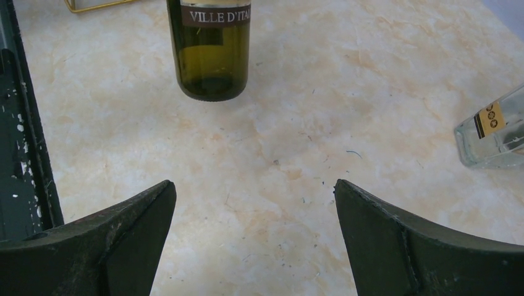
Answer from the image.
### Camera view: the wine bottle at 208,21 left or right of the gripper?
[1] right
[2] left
[2]

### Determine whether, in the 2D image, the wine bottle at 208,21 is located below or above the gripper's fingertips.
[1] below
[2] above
[2]

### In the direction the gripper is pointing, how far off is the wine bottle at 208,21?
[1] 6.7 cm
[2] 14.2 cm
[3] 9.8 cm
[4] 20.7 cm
[2]

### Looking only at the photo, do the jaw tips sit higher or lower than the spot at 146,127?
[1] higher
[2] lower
[2]

